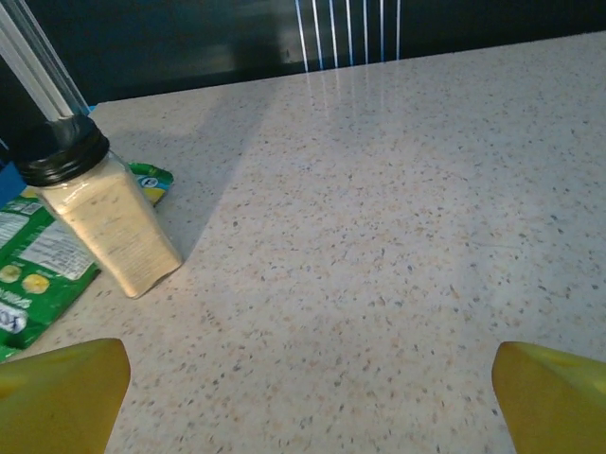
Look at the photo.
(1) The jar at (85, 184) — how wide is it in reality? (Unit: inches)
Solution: About 1.6 in
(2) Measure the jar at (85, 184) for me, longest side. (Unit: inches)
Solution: About 4.2 in
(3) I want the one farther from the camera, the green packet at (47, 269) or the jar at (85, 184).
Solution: The green packet
